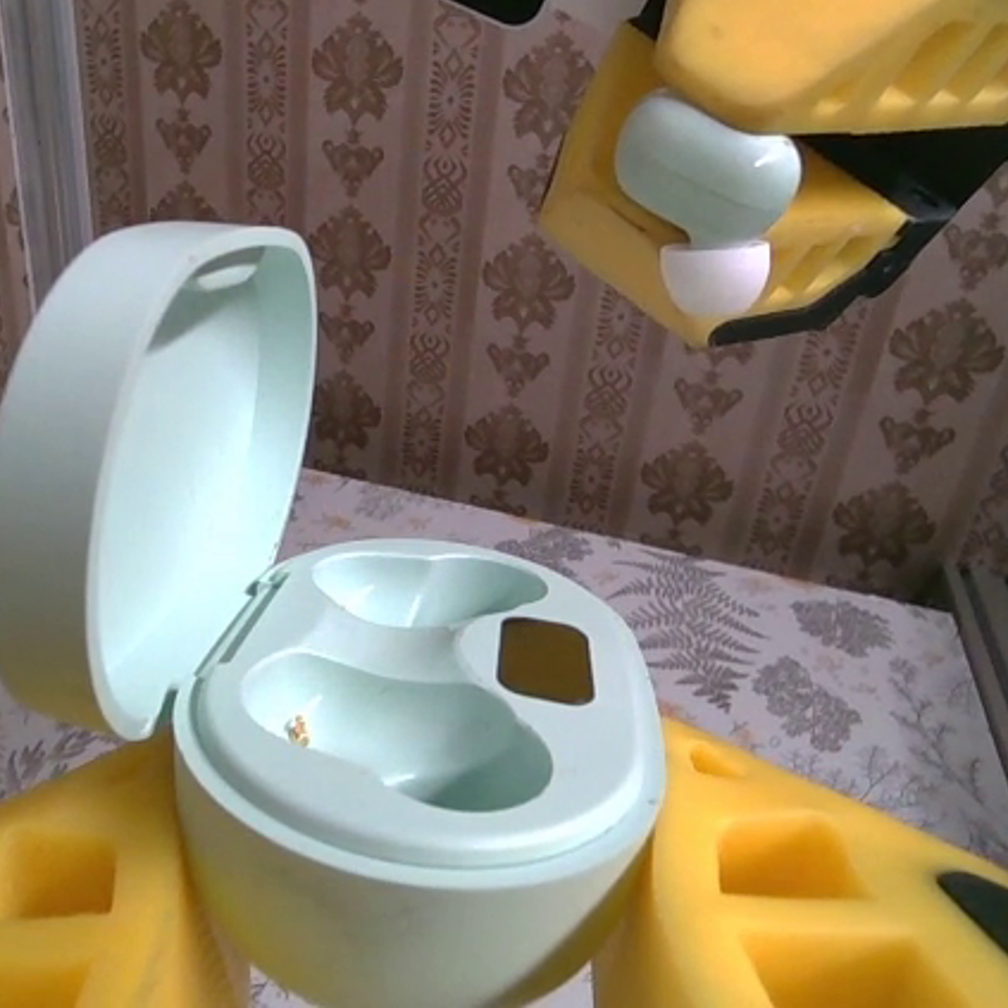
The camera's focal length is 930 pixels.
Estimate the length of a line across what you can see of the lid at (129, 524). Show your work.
True size: about 3.7 cm
Opposite edges: (83, 725), (198, 226)
Size in the image = sqrt((198 - 83)^2 + (725 - 226)^2) = 512 px
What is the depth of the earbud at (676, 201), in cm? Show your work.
True size: about 1.7 cm
Opposite edges: (618, 182), (763, 230)
Size in the image = sqrt((763 - 618)^2 + (230 - 182)^2) = 153 px
Depth = focal length * true size / size in the image = 930 * 1.7 / 153 = 10.3 cm
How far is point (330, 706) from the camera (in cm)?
8.1
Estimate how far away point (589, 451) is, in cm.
72.3
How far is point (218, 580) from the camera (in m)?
0.096
